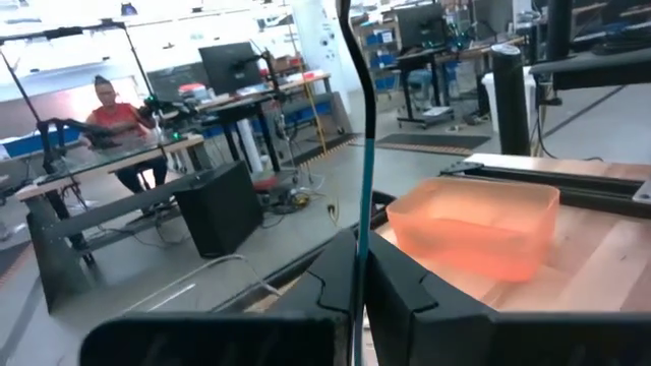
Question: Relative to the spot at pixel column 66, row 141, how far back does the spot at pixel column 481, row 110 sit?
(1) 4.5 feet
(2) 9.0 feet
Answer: (1) 4.5 feet

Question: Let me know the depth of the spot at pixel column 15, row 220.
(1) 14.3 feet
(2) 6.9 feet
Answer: (1) 14.3 feet

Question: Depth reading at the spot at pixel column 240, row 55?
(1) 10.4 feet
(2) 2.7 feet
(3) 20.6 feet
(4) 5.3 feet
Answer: (1) 10.4 feet

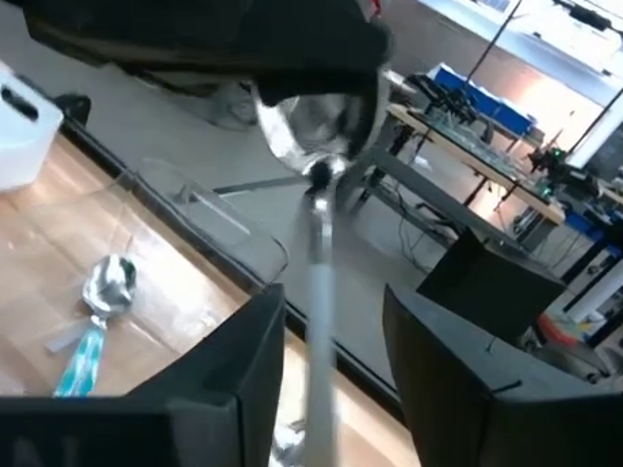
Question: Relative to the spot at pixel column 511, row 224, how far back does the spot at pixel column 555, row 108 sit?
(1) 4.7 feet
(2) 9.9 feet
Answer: (1) 4.7 feet

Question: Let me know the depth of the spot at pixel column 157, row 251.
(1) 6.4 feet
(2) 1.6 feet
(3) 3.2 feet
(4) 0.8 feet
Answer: (2) 1.6 feet

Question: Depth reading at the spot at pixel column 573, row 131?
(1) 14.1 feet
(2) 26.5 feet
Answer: (1) 14.1 feet

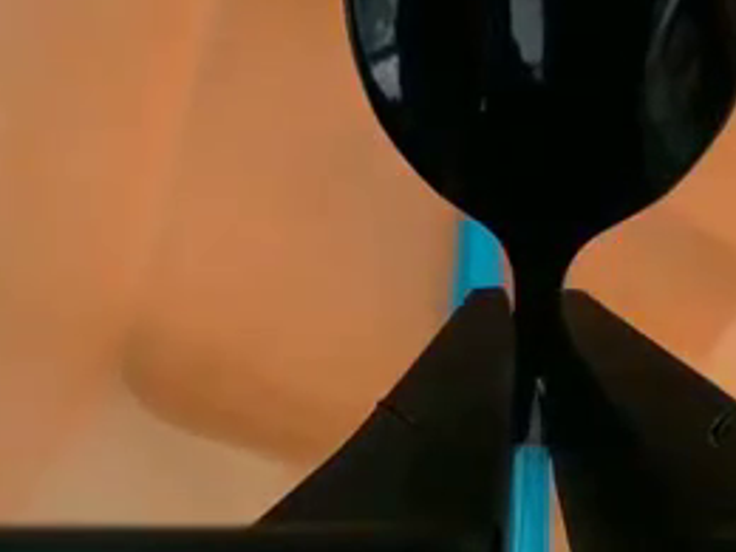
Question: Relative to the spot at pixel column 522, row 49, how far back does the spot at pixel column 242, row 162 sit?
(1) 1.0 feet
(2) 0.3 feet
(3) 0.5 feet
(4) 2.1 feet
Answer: (2) 0.3 feet

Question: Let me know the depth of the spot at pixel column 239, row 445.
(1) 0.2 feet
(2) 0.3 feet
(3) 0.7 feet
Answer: (3) 0.7 feet

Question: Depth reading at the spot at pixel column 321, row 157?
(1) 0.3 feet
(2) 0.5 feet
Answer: (2) 0.5 feet

